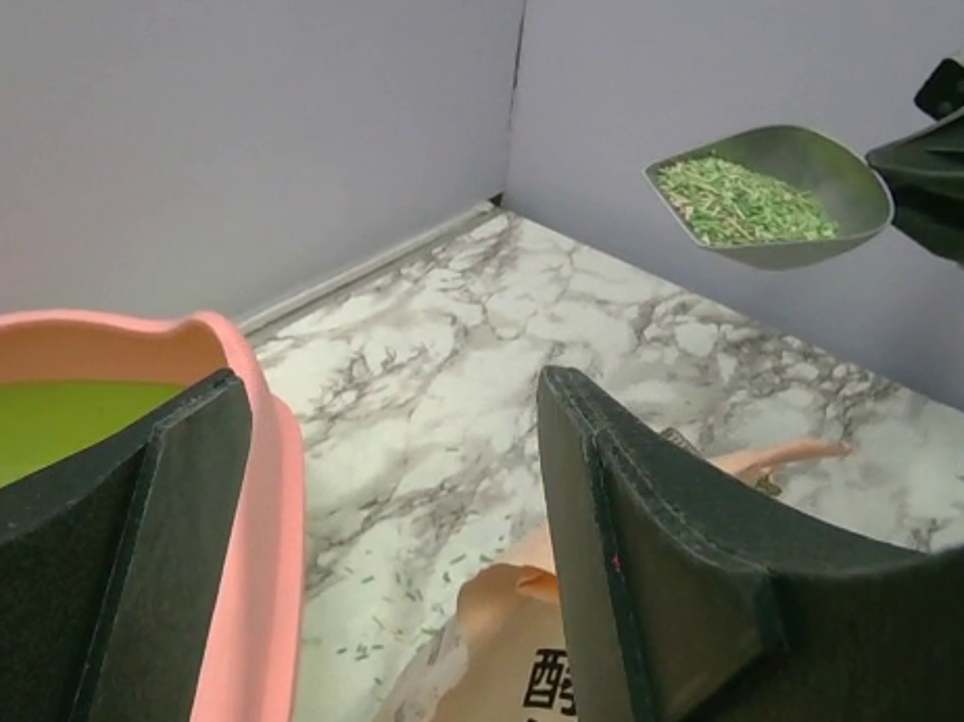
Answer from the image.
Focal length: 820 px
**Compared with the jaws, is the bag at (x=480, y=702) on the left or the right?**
Right.

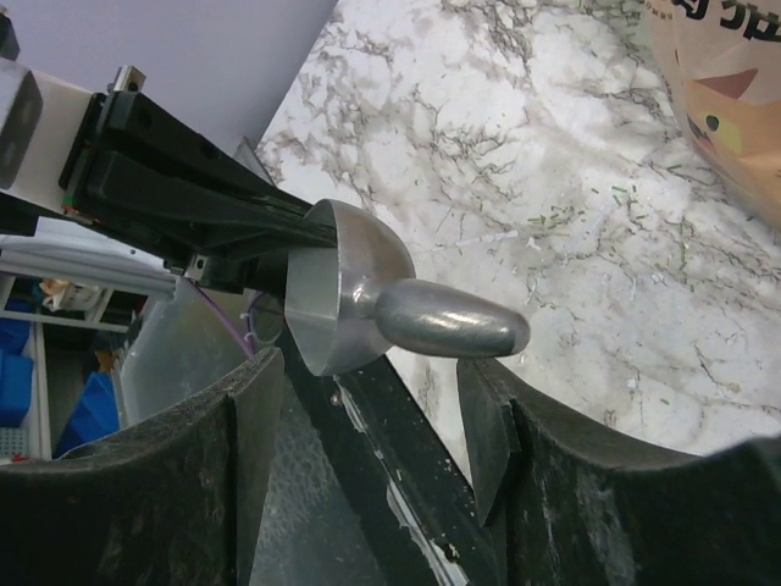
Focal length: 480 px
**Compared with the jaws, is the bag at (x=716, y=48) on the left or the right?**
Right.

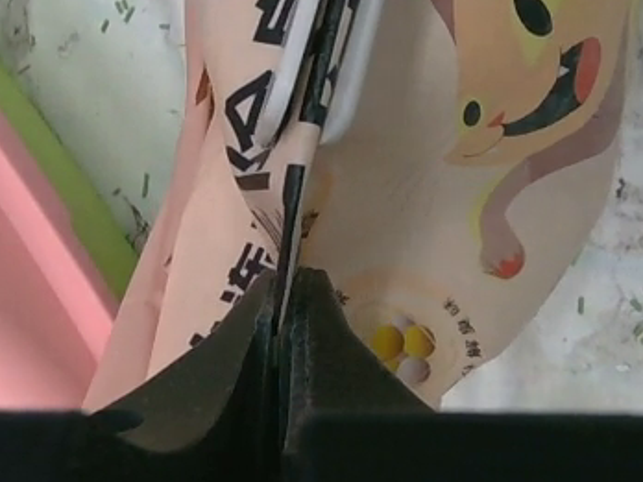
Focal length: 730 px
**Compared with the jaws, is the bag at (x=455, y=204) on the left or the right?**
Right.

